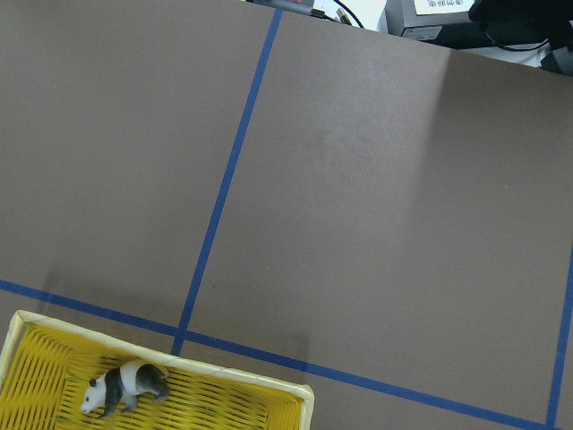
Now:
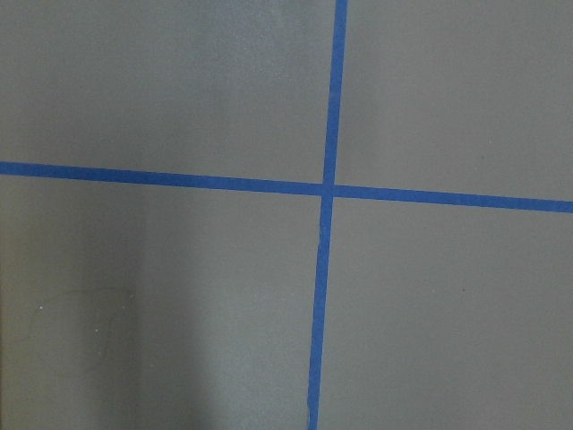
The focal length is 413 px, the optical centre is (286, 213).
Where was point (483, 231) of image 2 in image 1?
out of view
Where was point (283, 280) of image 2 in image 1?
out of view
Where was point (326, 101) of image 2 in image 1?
[551, 358]
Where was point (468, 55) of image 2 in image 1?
out of view
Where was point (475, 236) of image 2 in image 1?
out of view
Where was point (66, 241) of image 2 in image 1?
out of view
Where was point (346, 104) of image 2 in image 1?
[566, 363]
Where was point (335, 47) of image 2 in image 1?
[561, 317]
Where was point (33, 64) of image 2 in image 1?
[344, 296]
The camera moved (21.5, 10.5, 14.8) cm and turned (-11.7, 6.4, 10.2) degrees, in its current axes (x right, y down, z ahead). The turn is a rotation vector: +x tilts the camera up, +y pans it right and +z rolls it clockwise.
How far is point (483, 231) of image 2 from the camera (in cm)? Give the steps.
In image 1: out of view, so can't triangulate
Depth ≈ 36.0 cm
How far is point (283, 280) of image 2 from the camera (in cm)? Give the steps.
In image 1: out of view, so can't triangulate
Depth ≈ 34.4 cm
